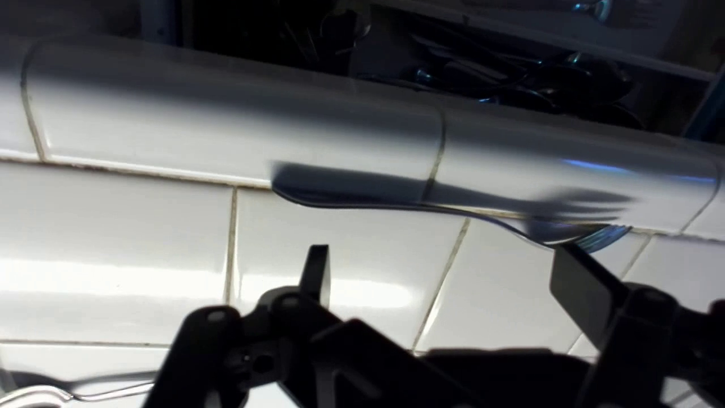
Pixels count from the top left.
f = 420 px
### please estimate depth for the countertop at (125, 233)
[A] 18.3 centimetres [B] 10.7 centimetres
[A]

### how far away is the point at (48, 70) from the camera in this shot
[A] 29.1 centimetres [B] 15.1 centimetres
[B]

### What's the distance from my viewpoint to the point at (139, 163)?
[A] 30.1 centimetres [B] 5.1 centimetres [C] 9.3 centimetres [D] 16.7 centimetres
[D]

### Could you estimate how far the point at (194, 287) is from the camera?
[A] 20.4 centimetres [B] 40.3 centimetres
[A]

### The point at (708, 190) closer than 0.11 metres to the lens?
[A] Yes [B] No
[B]

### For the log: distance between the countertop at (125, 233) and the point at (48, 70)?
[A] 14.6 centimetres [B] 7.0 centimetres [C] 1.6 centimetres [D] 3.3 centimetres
[B]

